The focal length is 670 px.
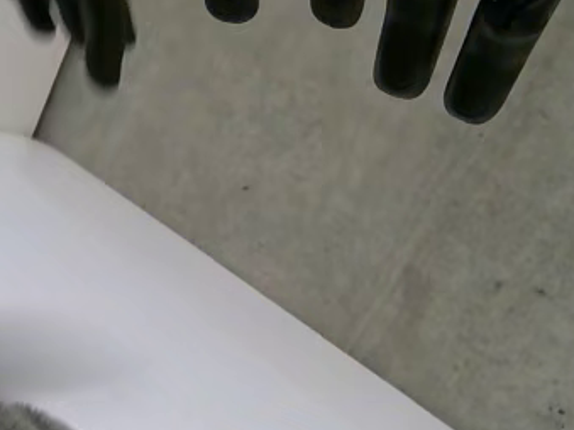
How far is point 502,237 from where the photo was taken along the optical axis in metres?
0.703

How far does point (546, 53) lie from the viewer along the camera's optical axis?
0.695 meters

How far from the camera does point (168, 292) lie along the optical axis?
65.9 centimetres

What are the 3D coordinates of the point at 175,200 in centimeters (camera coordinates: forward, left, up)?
(87.6, 14.9, 1.9)

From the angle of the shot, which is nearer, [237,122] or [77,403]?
[77,403]

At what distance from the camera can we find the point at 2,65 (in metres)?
0.882

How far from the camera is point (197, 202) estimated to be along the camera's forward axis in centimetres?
86.2

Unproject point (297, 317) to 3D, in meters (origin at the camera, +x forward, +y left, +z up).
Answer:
(0.792, -0.010, -0.122)

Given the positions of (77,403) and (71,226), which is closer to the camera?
(77,403)

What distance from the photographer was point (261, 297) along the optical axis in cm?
80.1

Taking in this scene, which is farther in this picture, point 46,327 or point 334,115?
point 334,115

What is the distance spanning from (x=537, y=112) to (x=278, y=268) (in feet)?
1.062

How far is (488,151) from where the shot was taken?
0.713 meters

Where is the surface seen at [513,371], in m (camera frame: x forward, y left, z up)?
(0.691, -0.226, -0.158)

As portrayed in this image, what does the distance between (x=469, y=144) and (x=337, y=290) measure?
0.212 m

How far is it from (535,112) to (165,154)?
0.449 meters

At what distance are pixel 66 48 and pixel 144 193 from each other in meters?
0.256

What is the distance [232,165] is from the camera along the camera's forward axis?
2.762ft

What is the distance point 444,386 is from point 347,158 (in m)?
0.271

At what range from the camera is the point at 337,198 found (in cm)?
78.1

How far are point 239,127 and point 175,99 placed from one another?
0.109 m
